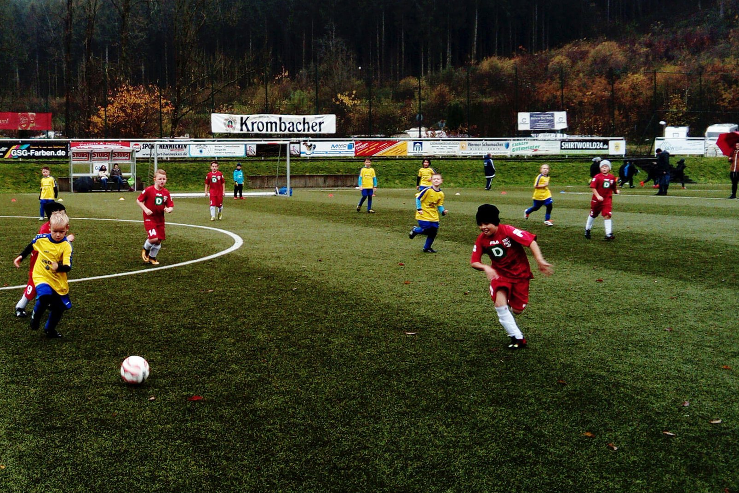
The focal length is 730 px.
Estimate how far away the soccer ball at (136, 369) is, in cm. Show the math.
Edge pixels: (120, 370), (149, 370)
Real span: about 24.5 cm
Span in pixels = 149 - 120 = 29 px
Depth = focal length * real span / span in pixels = 730 * 24.5 / 29 = 616.7 cm
